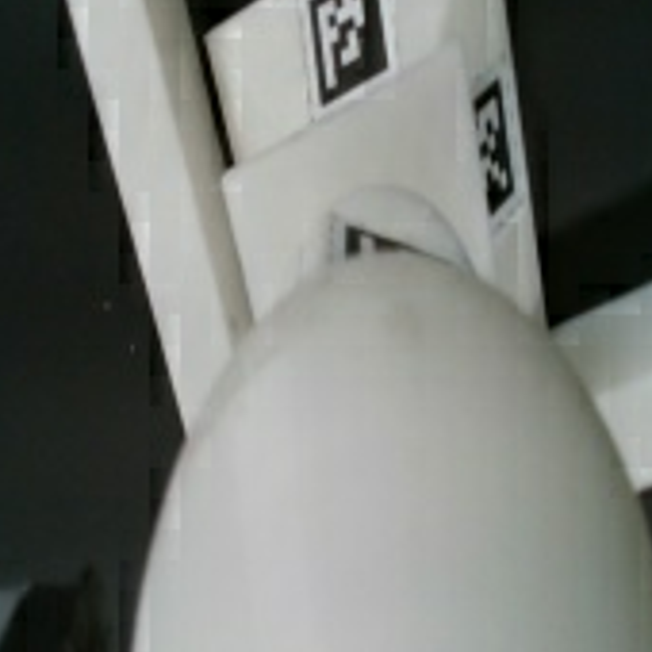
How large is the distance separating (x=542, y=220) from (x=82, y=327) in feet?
0.54

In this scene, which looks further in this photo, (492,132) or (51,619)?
(492,132)

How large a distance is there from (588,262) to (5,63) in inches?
7.73

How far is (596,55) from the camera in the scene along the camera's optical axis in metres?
0.18

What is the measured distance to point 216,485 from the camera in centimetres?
6.2

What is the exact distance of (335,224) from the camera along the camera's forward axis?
113 mm

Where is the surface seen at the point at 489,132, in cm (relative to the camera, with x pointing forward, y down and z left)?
(17.8, -3.2, -4.8)

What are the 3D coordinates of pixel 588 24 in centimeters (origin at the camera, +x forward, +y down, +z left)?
(18.1, -5.1, -8.0)

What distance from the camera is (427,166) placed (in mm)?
133

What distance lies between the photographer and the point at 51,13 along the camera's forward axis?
19.8 centimetres

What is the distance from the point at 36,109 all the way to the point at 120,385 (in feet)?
0.20

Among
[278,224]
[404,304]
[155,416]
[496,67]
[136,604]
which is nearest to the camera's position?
[404,304]

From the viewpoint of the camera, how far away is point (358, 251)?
0.11 meters

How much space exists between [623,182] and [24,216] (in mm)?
202

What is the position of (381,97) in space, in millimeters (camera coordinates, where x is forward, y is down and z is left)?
(131, -28, -12)

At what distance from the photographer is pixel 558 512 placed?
58mm

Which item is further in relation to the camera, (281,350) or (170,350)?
(170,350)

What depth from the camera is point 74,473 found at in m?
0.24

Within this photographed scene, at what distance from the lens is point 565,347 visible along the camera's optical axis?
0.20 m

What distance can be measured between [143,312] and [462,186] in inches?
5.10

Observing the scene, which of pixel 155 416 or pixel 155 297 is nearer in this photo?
pixel 155 297

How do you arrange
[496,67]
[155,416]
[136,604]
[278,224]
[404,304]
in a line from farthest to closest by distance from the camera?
[136,604] > [155,416] > [496,67] > [278,224] > [404,304]
